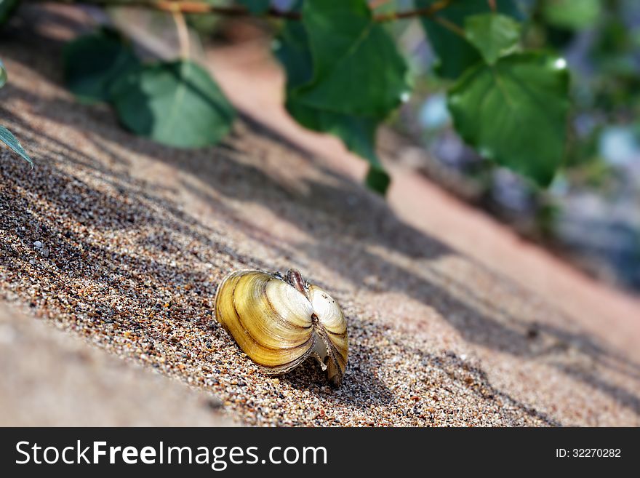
Looking at this picture, how long is the seashell?
A. 118 millimetres B. 36 millimetres C. 20 millimetres D. 65 millimetres
D

In this picture, how far from the camera is the seashell?
A. 393 millimetres B. 199 millimetres C. 280 millimetres
A

